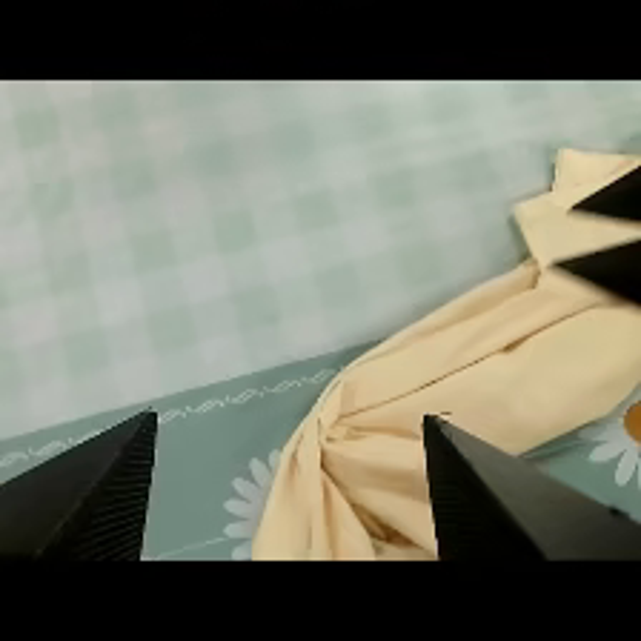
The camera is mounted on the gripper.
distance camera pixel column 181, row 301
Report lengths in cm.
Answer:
60.9 centimetres.
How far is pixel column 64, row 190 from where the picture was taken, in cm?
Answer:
Close to 63.3 centimetres.
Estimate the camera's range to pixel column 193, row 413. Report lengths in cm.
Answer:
The depth is 58.6 centimetres.
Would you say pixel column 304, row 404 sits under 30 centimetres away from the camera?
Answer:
Nope.
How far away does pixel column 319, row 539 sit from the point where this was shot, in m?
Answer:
Estimated at 0.551 metres.
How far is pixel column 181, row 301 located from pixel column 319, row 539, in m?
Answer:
approx 0.234 metres
